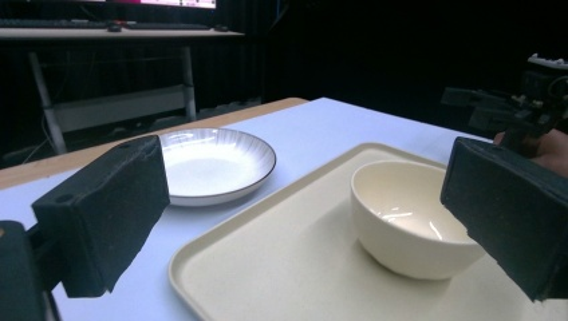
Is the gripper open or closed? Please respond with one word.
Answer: Open
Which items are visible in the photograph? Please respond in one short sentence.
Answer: A plate, a bowl, a tray, a table, dark gripper jaws and part of a screen in the background are visible.
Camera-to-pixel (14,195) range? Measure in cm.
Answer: 31.6 cm.
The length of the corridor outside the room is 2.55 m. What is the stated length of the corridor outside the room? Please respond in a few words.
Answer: 2.55 m
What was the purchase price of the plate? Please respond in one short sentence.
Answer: The purchase price of the plate cannot be determined from the photograph.
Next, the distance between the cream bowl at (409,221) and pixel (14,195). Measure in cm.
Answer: 42.4 cm.
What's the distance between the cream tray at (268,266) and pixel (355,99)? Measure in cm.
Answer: 100.9 cm.
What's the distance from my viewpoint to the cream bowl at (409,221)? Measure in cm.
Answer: 29.5 cm.
